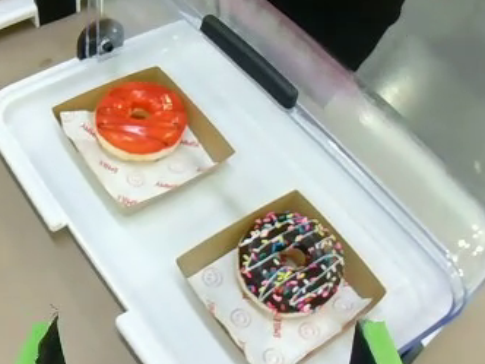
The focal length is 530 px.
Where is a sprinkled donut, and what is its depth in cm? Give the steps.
Position in the image: (291, 262)
Endpoints: (238, 263), (344, 263)
Size in the image = 344 - 238 = 106 px
Physical size: about 9.5 cm
Distance = focal length * physical size / size in the image = 530 * 9.5 / 106 = 47.5 cm
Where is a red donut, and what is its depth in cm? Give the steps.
Position in the image: (139, 116)
Endpoints: (95, 121), (186, 121)
Size in the image = 186 - 95 = 91 px
Physical size: about 9.0 cm
Distance = focal length * physical size / size in the image = 530 * 9.0 / 91 = 52.4 cm
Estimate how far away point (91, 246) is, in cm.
45.9
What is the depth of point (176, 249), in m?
0.479
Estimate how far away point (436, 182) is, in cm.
33.8
